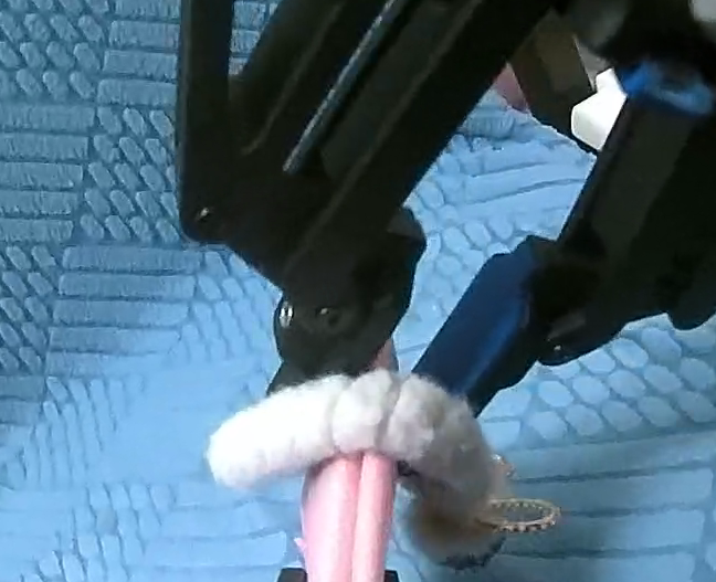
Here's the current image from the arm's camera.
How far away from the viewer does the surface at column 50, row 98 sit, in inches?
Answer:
Around 15.1 inches
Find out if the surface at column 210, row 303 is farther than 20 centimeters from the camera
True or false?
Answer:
True
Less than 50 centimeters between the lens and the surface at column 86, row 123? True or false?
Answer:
True
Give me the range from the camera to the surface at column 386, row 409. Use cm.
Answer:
Around 14.6 centimeters
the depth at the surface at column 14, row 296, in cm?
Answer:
Around 39.7 centimeters
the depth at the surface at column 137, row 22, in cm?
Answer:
Around 38.5 centimeters
